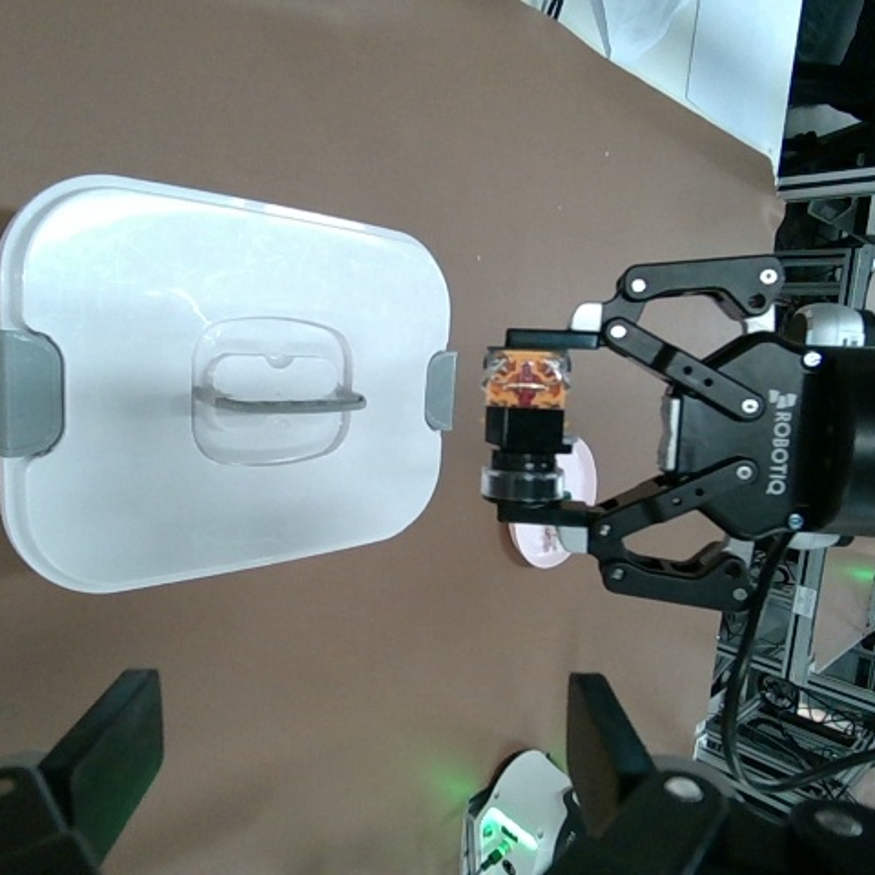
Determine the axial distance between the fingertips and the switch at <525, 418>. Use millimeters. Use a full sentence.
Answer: The remaining forward travel before the fingers are even with the switch at <525, 418> is 112 mm.
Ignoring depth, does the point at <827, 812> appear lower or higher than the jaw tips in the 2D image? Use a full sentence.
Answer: In the 2D image, the point at <827, 812> appears lower than the jaw tips.
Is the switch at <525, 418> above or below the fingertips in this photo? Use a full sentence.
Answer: In the photo, the switch at <525, 418> is above the fingertips.
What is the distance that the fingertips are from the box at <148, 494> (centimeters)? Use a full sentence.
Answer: Measured at the fingertips, my distance to the box at <148, 494> is 30 cm.
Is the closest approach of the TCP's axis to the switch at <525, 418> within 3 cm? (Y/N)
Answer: N.
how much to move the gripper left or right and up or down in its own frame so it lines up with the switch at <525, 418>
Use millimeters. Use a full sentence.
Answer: To center the switch at <525, 418> on the tool axis, the gripper moves 55 mm to the right and 63 mm up.
